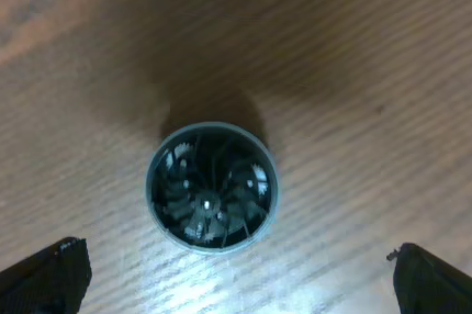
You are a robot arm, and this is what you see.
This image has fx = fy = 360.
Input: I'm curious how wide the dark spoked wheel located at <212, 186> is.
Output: Side to side, the width of the dark spoked wheel located at <212, 186> is about 50 mm.
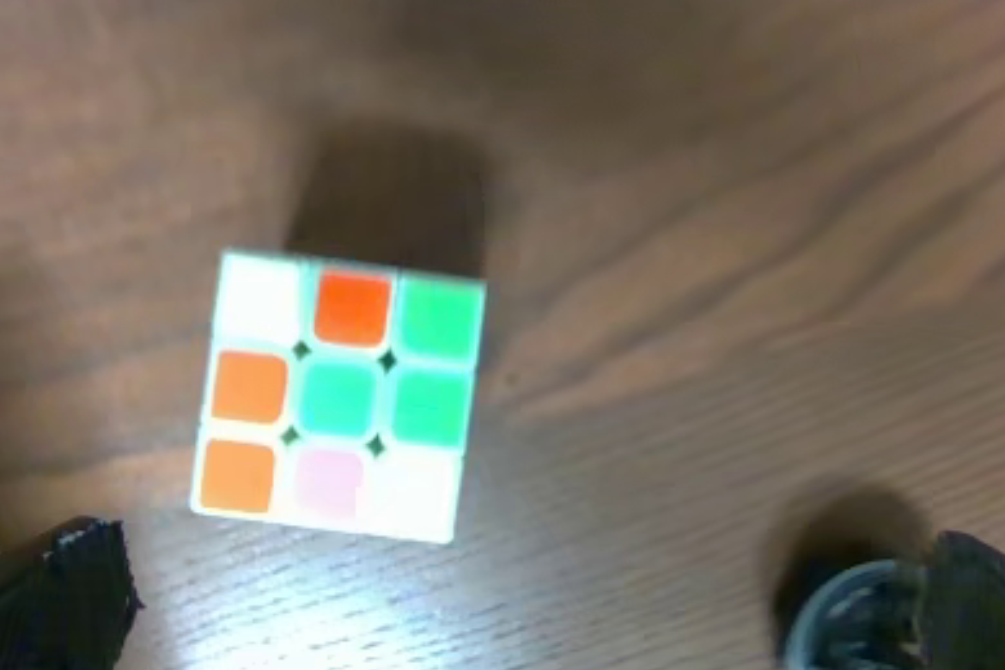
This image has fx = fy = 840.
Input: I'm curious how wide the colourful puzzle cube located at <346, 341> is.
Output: Side to side, the width of the colourful puzzle cube located at <346, 341> is about 55 mm.
